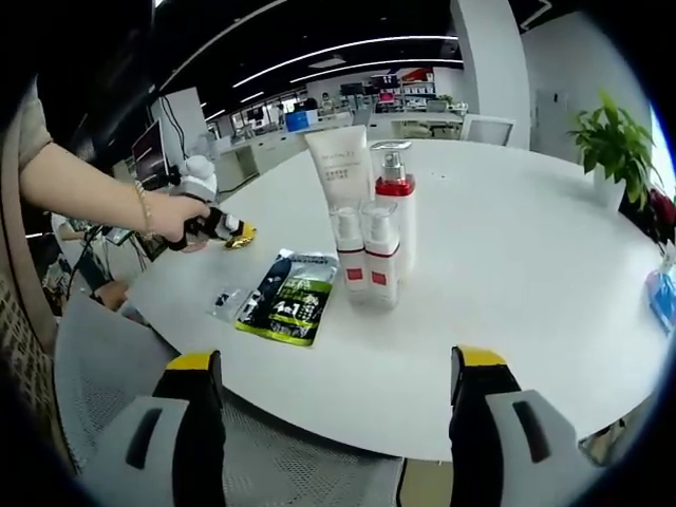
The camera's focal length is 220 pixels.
Question: Does the dark flat sachet seen at 287,295 lie farther from the camera than the red-collared pump bottle seen at 408,224? (yes/no)
Answer: yes

Question: how far away is the tall white tube seen at 338,169 from the camera in this shot
I need it in centimeters. Reply in plain English.
Answer: The tall white tube seen at 338,169 has a depth from the camera of 21.3 cm.

Question: Tell me how far into the scene the point at 394,271 sits, measured from the camera. I need it in centimeters. Reply in plain English.
Answer: The point at 394,271 appears at a camera distance of 20.9 cm.

Question: From the camera's point of view, is the point at 408,86 or the point at 276,193 farther away? Reply in plain English.
Answer: Out of the point at 276,193 and the point at 408,86, the one further from the camera is the point at 408,86.

Question: Say which is more distant from the camera: the point at 249,121 or the point at 356,117. Reply in plain English.
Answer: Of the two, the point at 249,121 and the point at 356,117, the farther is the point at 249,121.

Question: What's the camera depth reading for the point at 484,255? I need it in centimeters. Reply in plain English.
Answer: The camera's distance to the point at 484,255 comes out to 27.4 cm.

Question: Does the point at 362,267 fall at a range of less than 54 cm from the camera? (yes/no)
Answer: yes

